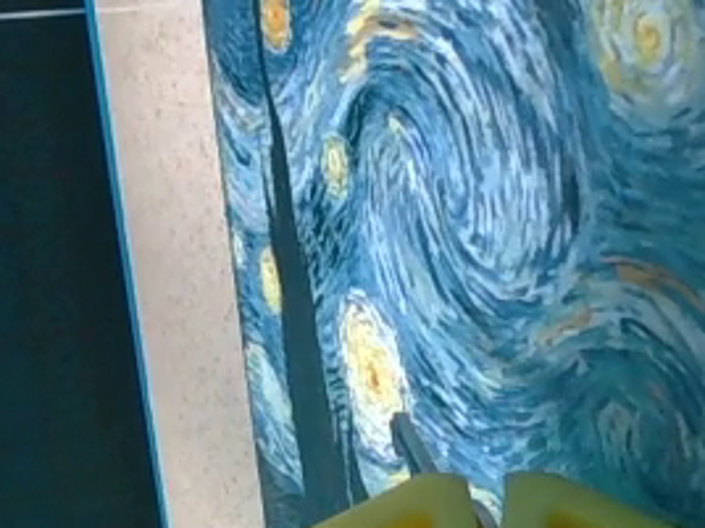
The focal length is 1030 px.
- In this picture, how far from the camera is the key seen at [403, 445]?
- Somewhere near 13.3 centimetres.
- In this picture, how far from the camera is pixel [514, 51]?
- Somewhere near 9.3 centimetres.
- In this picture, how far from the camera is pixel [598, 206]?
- Somewhere near 8.6 centimetres.
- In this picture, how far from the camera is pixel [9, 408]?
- Somewhere near 75.0 centimetres.
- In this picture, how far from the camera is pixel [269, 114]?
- Somewhere near 15.6 centimetres.
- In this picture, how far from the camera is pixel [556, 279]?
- Somewhere near 9.4 centimetres.
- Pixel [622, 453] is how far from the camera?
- Its depth is about 9.0 centimetres.
